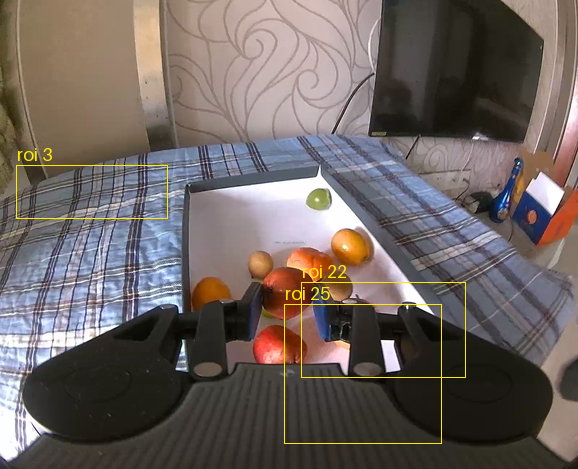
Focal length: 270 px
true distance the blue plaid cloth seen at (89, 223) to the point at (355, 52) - 65.7 centimeters
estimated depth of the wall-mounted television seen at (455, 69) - 54.7 centimeters
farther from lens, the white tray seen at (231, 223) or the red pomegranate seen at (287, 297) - the white tray
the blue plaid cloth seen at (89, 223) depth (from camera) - 30.4 centimeters
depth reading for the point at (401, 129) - 62.4 centimeters
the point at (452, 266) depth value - 25.0 centimeters
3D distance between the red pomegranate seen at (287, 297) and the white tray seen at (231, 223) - 18.3 centimeters
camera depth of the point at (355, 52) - 54.5 centimeters
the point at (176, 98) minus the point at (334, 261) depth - 24.3 centimeters
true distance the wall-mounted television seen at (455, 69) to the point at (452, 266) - 63.2 centimeters
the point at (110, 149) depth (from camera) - 46.5 centimeters
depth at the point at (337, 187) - 31.1 centimeters
